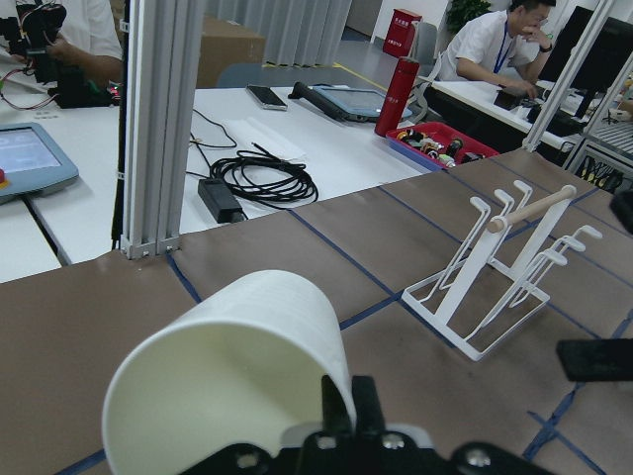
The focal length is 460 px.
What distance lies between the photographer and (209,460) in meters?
0.10

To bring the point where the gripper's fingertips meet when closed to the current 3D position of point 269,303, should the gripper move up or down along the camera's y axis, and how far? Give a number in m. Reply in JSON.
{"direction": "up", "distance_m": 0.035}

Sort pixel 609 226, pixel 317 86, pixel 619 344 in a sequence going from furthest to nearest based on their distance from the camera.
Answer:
pixel 317 86
pixel 609 226
pixel 619 344

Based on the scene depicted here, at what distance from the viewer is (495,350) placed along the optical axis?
60.8 centimetres

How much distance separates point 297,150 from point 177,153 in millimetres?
638

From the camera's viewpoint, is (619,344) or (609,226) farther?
(609,226)

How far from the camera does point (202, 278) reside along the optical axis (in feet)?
1.88

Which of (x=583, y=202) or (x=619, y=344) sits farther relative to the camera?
(x=583, y=202)

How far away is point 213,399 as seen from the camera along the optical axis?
19.6 cm

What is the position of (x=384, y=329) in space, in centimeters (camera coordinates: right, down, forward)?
(8.3, 11.4, 58.6)

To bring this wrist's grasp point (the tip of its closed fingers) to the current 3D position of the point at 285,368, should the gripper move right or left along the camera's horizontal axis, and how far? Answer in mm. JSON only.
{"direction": "left", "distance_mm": 28}

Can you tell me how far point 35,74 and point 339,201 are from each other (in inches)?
28.41

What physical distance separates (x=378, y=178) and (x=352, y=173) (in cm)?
6.8

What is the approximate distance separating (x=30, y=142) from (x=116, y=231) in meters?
0.39

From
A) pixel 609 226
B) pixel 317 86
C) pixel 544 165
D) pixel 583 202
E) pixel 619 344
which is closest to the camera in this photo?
pixel 619 344

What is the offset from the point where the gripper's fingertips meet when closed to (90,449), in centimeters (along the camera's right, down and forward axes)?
(-20.0, 11.5, 21.5)

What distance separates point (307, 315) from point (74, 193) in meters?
0.74

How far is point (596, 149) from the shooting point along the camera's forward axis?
1716mm

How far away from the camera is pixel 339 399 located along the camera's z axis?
0.456 feet

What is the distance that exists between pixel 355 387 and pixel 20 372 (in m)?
0.39

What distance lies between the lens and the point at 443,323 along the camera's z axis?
0.60 m

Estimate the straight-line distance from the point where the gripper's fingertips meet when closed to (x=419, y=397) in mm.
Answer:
382

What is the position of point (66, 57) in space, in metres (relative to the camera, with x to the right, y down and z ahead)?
(-0.593, -0.427, 1.075)

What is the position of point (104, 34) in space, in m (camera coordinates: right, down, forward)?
(-0.659, -0.631, 1.406)

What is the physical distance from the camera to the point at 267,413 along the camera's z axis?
198 millimetres

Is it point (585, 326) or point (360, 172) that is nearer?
point (585, 326)

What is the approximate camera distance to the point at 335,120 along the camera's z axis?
1398 mm
